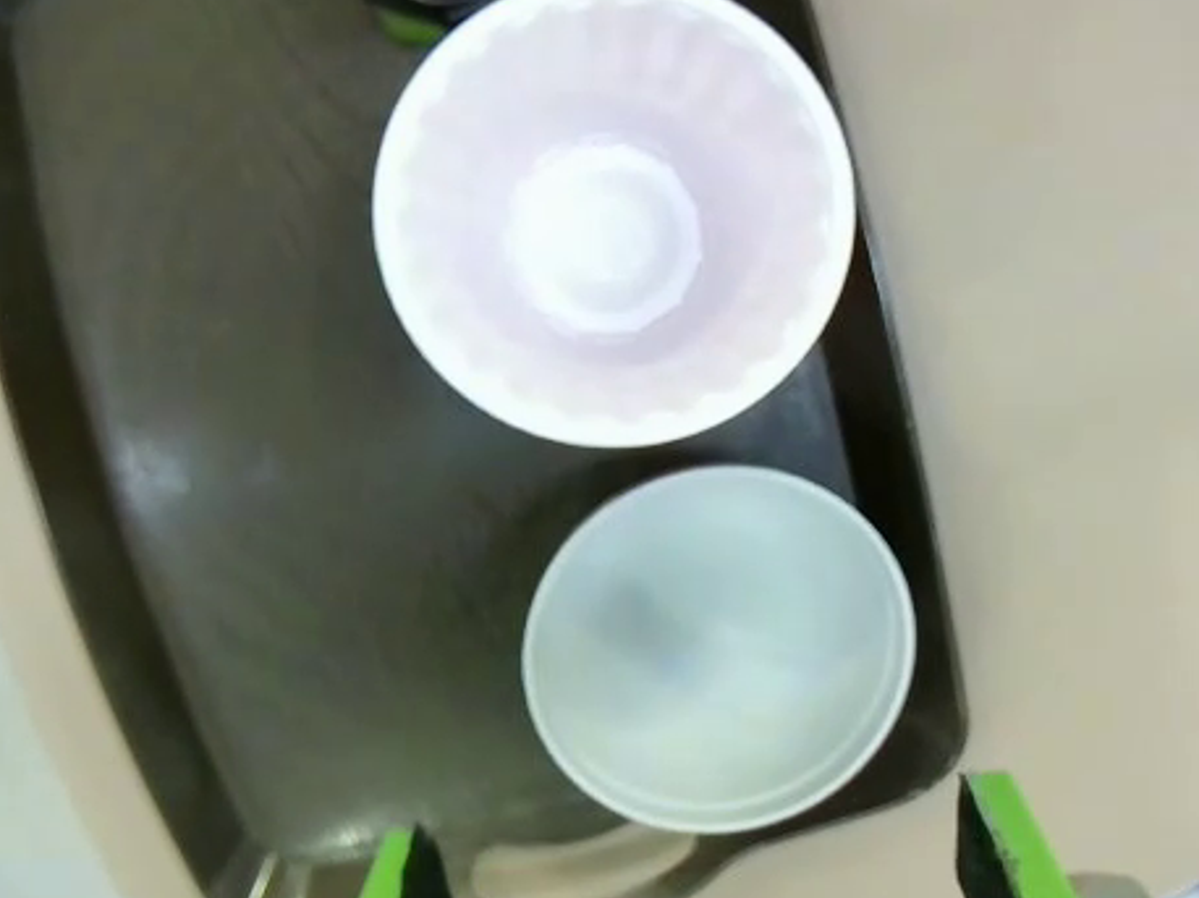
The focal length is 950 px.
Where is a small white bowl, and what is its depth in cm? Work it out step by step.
Position in the image: (718, 637)
Edges: (524, 649), (914, 649)
Apparent size = 914 - 524 = 390 px
Actual size ~ 12.8 cm
Depth = focal length * actual size / apparent size = 950 * 12.8 / 390 = 31.2 cm
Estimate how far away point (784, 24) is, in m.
0.28
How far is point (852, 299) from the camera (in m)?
0.29
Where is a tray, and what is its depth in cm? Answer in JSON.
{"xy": [304, 545], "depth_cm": 30.6}
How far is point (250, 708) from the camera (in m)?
0.32
